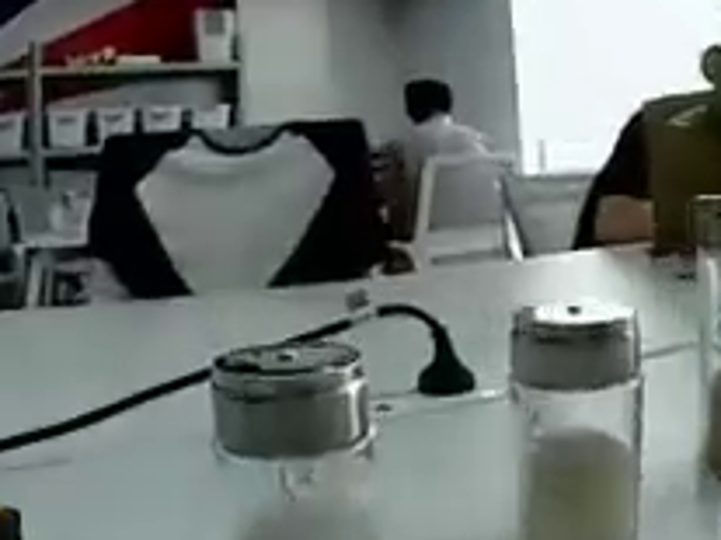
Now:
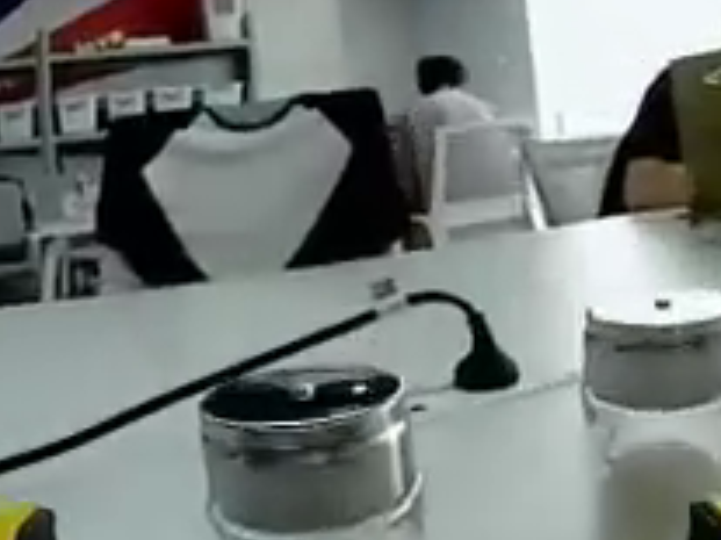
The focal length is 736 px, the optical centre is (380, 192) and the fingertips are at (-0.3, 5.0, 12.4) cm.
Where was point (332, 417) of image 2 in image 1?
[311, 375]
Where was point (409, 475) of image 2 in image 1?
[364, 422]
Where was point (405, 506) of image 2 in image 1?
[363, 444]
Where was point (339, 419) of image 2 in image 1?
[317, 376]
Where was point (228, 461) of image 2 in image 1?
[231, 403]
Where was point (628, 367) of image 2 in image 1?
[543, 357]
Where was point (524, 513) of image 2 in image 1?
[464, 488]
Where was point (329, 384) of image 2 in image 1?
[309, 356]
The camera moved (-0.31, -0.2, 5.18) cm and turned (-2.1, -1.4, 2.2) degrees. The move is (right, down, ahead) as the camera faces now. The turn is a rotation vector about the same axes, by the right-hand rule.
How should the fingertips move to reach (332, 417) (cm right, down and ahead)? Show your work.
Same point in image 1: (311, 375)
Lens distortion: small
Corrected for the turn = (311, 375) rotated by (2.1, 1.4, -2.2) degrees = (336, 348)
Disparity in y = 348 − 417 = -69 px
Pixels from centre = 348 − 192 = 156 px
Depth = (focal length × move down − pixels from centre × move ahead) ÷ disparity = (736 × (-0.2) − 156 × 5.18) ÷ (-69) = (-147.2 − 808.08) ÷ (-69) = -955.28 ÷ (-69) = 13.8 cm
Right of the camera ≈ -0.9 cm
Down from the camera ≈ 4.4 cm
From the fingertips = (right, down, depth) − fingertips = (-0.9, 4.4, 13.8) − (-0.3, 5.0, 12.4) = (-0.6, -0.6, 1.4) cm
Between the fingers? maybe
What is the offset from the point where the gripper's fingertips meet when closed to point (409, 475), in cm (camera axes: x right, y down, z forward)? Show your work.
Same point in image 1: (364, 422)
Lens distortion: significant, but it mostly cancels in the depth
Corrected for the turn = (364, 422) rotated by (2.1, 1.4, -2.2) degrees = (390, 393)
Disparity in y = 393 − 475 = -82 px
Pixels from centre = 393 − 192 = 201 px
Depth = (focal length × move down − pixels from centre × move ahead) ÷ disparity = (736 × (-0.2) − 201 × 5.18) ÷ (-82) = (-147.2 − 1041.18) ÷ (-82) = -1188.38 ÷ (-82) = 14.5 cm
Right of the camera ≈ 0.6 cm
Down from the camera ≈ 5.9 cm
From the fingertips = (right, down, depth) − fingertips = (0.6, 5.9, 14.5) − (-0.3, 5.0, 12.4) = (0.9, 0.9, 2.1) cm
Between the fingers? no
